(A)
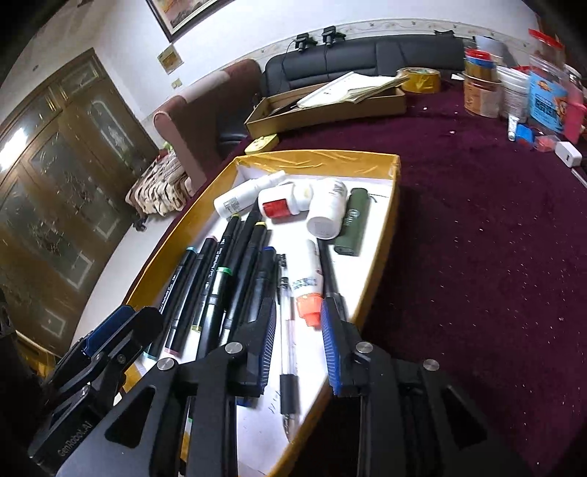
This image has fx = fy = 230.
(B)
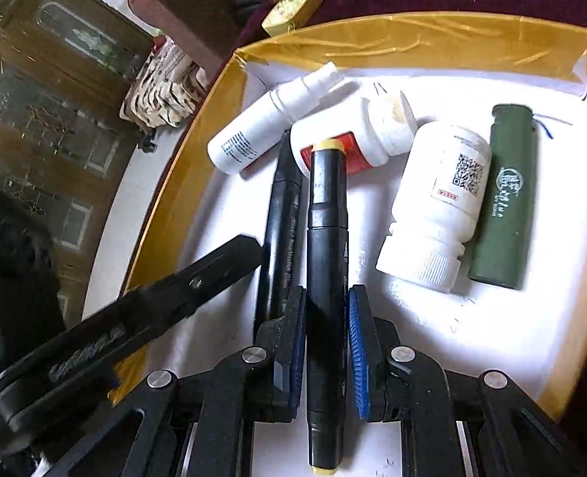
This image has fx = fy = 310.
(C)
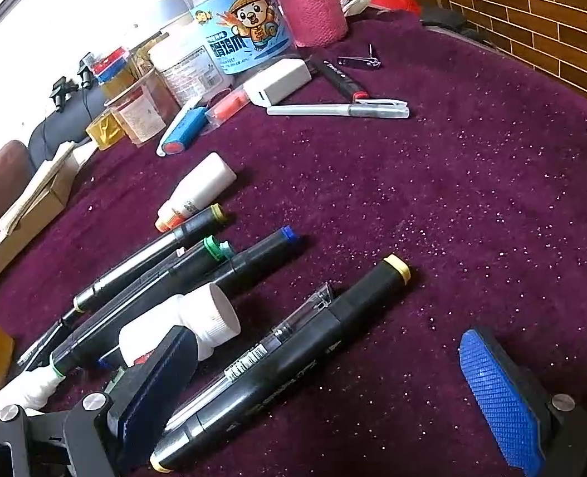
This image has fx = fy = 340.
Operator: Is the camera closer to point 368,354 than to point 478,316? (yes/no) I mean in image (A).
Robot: yes
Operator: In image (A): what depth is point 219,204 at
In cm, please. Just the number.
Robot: 27.1
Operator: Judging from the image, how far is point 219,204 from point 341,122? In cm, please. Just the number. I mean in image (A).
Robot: 26.6
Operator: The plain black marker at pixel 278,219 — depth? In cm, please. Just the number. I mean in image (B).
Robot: 15.7
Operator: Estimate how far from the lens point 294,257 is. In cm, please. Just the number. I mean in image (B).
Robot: 15.7
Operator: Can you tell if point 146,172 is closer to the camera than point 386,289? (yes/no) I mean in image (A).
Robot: no
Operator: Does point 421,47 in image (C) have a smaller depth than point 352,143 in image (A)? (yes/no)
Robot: yes
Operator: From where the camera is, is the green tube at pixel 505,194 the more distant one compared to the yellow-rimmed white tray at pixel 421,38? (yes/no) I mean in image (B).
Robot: no
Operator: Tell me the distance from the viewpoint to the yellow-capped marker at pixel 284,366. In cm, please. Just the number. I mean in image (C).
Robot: 13.3
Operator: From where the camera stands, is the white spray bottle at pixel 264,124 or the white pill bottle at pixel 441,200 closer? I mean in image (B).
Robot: white pill bottle
